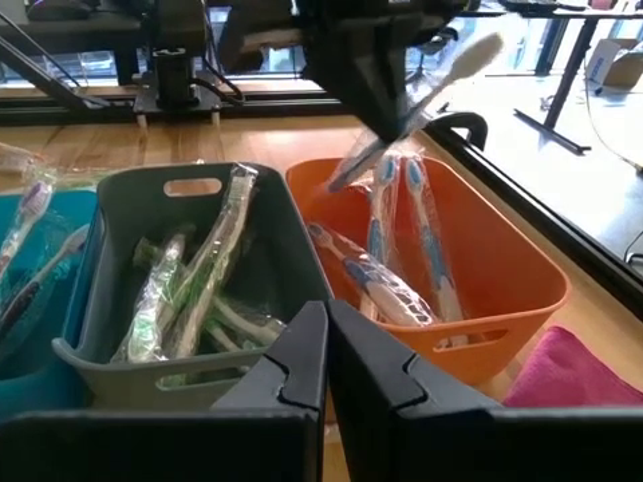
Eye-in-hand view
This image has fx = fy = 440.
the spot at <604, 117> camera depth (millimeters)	3436
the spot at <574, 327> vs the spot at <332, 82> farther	spot at <574, 327>
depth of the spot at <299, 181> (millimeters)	374
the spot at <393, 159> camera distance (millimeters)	376
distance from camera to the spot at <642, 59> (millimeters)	3643
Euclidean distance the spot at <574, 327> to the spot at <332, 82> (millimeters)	266
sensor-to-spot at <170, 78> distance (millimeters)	610
